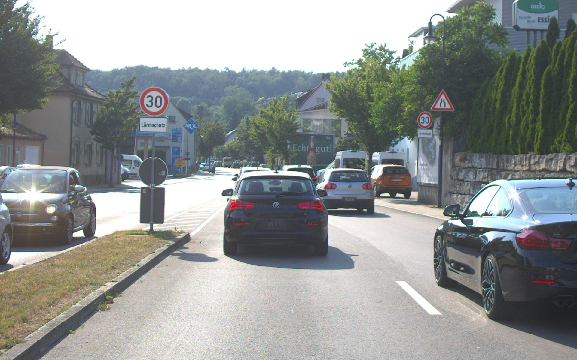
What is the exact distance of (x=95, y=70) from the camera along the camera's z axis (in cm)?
7738

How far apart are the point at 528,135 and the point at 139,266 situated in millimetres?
19037

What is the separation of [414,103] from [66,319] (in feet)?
103

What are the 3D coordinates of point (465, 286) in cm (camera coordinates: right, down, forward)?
(215, 132, 1241)

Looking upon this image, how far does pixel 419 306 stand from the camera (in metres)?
11.3

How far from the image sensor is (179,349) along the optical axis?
8470 millimetres

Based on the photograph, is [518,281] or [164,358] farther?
[518,281]

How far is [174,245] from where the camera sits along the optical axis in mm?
17996

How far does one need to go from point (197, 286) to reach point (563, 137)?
57.9 ft

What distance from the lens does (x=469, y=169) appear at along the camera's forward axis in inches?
1398

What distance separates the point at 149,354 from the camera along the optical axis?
8.22 metres

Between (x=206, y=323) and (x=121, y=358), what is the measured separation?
213 centimetres

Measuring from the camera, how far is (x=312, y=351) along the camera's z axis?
8511mm

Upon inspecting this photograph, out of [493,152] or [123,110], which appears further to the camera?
[123,110]

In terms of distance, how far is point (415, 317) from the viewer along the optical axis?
34.4ft

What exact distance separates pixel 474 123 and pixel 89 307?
2852 cm

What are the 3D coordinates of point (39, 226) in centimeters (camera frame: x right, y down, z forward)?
(-453, 92, 1891)

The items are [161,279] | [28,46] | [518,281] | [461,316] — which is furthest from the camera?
[28,46]

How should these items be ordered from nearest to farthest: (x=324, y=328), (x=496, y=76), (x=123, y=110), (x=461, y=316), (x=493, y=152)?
(x=324, y=328) → (x=461, y=316) → (x=493, y=152) → (x=496, y=76) → (x=123, y=110)

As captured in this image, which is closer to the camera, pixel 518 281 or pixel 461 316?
pixel 518 281

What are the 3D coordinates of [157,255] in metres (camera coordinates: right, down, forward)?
(-2.01, 1.22, 16.02)

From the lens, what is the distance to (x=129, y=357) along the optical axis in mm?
8119

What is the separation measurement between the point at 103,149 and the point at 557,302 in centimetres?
7045
